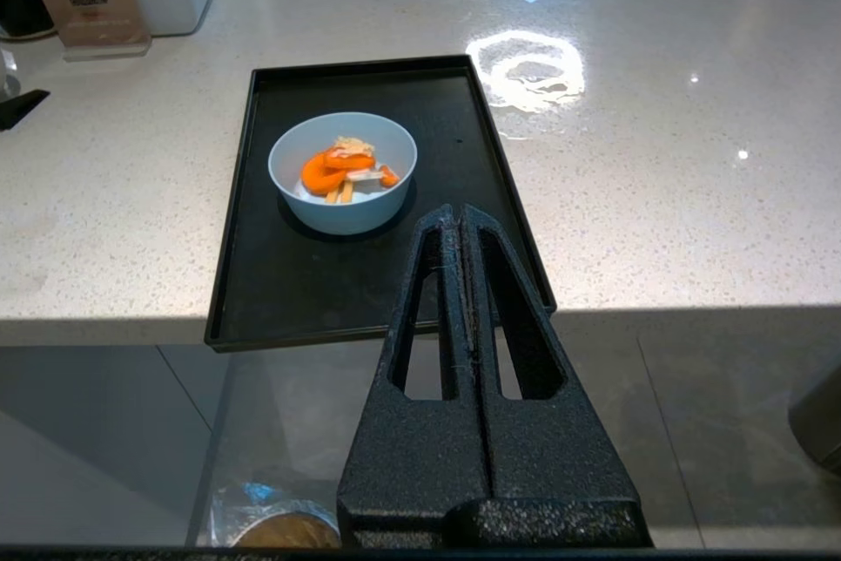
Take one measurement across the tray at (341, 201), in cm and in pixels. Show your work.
Physical span: about 25.2 cm
Endpoints: (227, 211), (515, 187)
Span in pixels = sqrt((515 - 227)^2 + (211 - 187)^2) = 289 px
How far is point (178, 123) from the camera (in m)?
0.596
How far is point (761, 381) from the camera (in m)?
1.290
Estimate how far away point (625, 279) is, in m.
0.449
